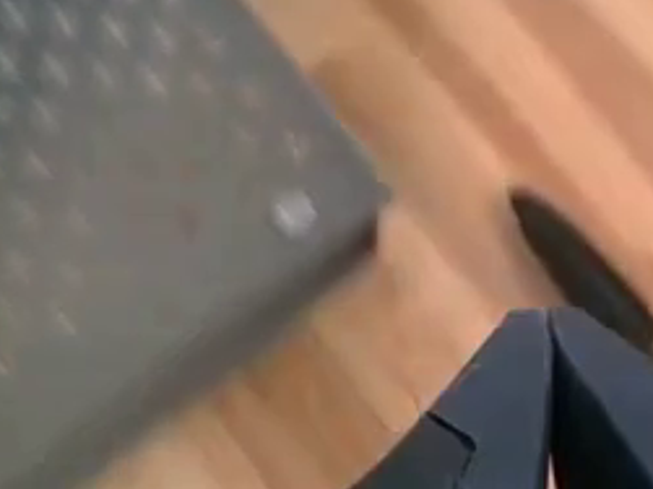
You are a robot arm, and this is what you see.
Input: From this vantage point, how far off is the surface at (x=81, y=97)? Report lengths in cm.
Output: 20
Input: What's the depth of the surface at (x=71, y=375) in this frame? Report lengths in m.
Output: 0.20
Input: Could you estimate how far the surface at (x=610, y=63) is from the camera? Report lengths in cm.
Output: 34
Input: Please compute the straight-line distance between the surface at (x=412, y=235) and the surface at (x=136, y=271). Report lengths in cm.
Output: 15
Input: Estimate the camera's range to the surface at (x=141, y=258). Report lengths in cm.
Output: 20
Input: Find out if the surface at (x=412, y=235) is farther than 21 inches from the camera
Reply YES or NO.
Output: NO
